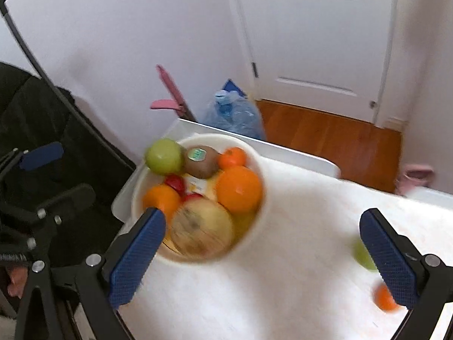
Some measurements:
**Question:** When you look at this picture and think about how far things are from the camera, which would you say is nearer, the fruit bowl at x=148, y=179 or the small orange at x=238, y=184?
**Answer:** The nearer one is the small orange.

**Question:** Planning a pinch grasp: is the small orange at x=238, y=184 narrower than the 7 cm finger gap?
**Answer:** Yes.

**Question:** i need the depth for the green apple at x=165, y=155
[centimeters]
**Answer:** 29.0 cm.

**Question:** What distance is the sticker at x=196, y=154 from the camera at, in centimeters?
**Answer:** 30.9 cm from the camera.

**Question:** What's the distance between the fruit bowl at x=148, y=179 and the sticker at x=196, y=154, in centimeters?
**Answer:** approx 9.0 cm

